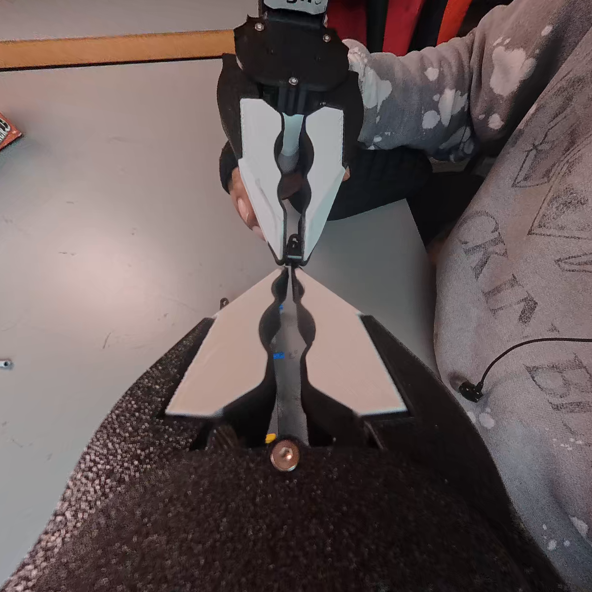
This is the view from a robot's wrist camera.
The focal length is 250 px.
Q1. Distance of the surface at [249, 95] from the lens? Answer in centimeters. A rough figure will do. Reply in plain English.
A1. The range from the camera to the surface at [249, 95] is 15 cm.

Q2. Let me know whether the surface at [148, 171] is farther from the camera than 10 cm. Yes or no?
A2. yes

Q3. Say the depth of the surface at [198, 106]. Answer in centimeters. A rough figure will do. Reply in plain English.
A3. In camera coordinates, the surface at [198, 106] has a depth of 37 cm.

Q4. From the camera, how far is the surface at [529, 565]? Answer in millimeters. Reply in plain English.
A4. The surface at [529, 565] appears at a camera distance of 41 mm.

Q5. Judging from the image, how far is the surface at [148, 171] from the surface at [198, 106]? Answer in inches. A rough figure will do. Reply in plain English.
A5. From the surface at [148, 171] to the surface at [198, 106] it is 6 in.

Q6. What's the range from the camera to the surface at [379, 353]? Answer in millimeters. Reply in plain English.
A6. Measured from the camera, the surface at [379, 353] is 81 mm away.

